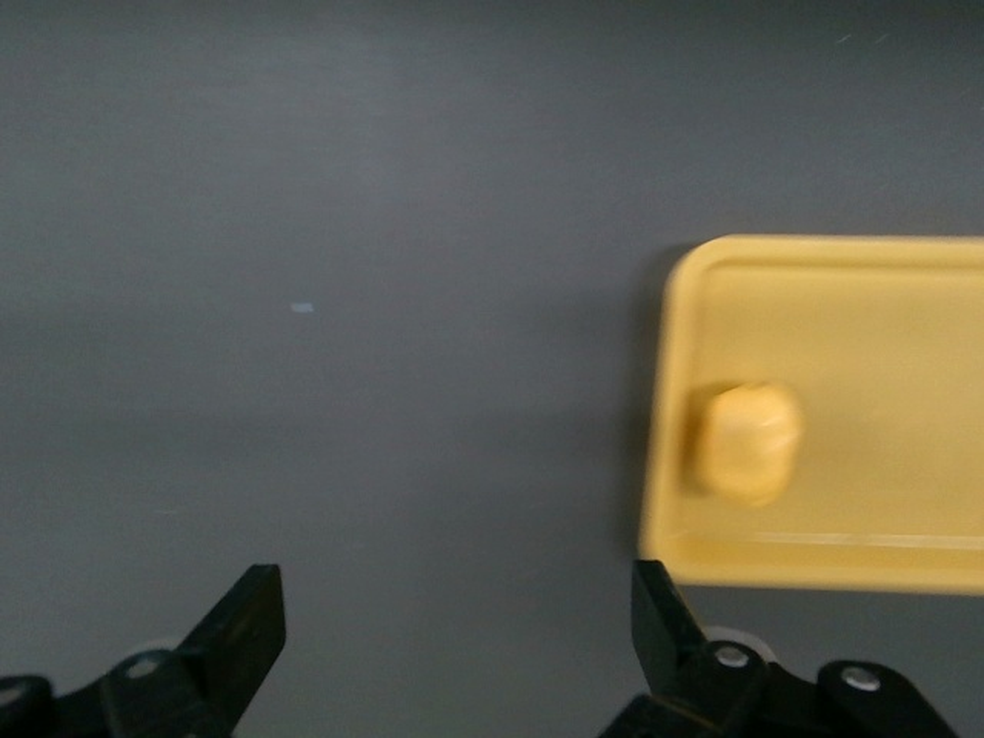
Q: If we cropped this photo down to only its left half, would the potato still be in it?
A: no
Q: Which way should the gripper drift, right or left, to bump into the potato?
A: right
Q: If this image were split down the middle into two tiles, which tile would hold the part of the tray near column 892, row 323, left or right?
A: right
